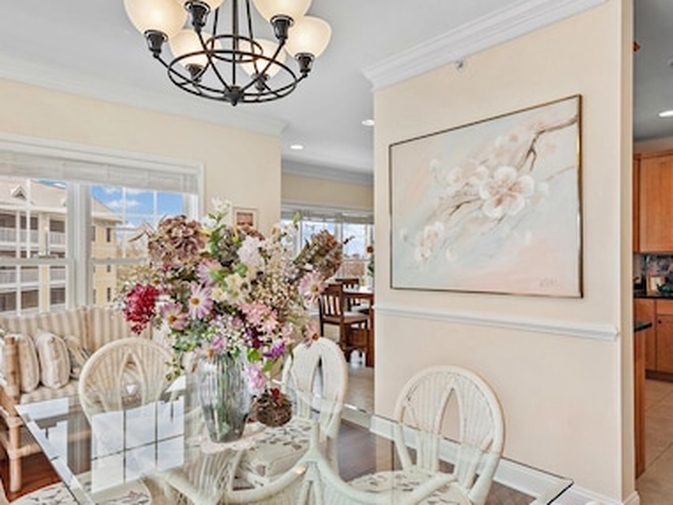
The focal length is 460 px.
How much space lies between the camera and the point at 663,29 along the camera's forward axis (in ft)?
9.09

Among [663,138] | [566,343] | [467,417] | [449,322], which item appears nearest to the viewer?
[467,417]

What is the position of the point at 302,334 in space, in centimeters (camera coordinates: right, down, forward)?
(-12, 29, 162)

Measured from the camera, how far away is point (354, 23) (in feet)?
8.81

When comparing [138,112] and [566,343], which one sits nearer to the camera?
[566,343]

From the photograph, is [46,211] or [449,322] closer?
[449,322]

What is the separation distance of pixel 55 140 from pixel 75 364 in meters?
1.60

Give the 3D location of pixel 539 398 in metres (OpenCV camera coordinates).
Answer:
(1.09, 0.78, 2.48)

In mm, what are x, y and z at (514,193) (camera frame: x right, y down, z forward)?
(977, -322, 2558)

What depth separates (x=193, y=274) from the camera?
60.0 inches

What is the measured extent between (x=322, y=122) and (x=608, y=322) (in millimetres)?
3247

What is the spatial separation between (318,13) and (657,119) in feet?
12.3

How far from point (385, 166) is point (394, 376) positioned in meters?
1.48

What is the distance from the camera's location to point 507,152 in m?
2.59

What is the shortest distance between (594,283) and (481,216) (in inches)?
27.5

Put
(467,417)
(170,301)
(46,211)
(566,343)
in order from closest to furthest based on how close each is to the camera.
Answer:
(170,301) < (467,417) < (566,343) < (46,211)

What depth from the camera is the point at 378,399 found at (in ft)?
10.9

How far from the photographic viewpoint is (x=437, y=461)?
1.70 meters

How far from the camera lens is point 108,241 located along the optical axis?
376 cm

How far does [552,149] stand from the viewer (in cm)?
240

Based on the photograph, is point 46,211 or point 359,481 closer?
point 359,481

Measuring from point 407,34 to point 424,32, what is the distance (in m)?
0.10

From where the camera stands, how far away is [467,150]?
278 centimetres
